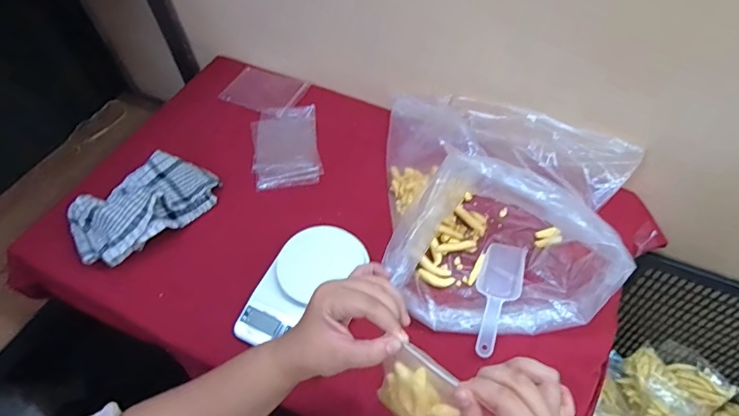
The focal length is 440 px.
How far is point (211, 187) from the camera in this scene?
67.4cm

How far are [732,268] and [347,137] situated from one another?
67.3 cm

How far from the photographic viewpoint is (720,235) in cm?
71.1

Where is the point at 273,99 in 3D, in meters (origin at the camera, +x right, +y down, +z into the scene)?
(-0.176, -0.200, 0.814)

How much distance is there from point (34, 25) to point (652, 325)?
57.58 inches

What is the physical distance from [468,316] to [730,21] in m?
0.612

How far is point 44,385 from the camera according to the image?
96.8cm

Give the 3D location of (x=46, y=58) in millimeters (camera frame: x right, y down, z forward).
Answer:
(-834, -387, 1137)

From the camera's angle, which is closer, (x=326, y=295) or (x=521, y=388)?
(x=521, y=388)

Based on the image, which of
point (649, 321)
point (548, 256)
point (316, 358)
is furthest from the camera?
point (649, 321)

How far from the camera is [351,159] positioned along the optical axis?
773 millimetres

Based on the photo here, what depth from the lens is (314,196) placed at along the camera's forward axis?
0.756 meters

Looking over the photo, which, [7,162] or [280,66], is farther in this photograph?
[7,162]

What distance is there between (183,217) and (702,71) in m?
0.856

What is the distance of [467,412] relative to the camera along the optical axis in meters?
0.319

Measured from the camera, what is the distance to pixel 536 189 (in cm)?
52.0

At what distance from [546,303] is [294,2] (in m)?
0.775

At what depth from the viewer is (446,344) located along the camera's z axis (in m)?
0.541

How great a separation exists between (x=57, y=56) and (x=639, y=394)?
157.1 cm

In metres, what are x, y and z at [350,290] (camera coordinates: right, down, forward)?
(-0.015, 0.066, 0.355)

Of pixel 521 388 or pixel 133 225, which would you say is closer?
pixel 521 388

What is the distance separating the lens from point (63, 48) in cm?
116.6

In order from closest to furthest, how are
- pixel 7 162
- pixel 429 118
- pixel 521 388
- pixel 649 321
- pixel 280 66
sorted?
pixel 521 388
pixel 429 118
pixel 649 321
pixel 280 66
pixel 7 162
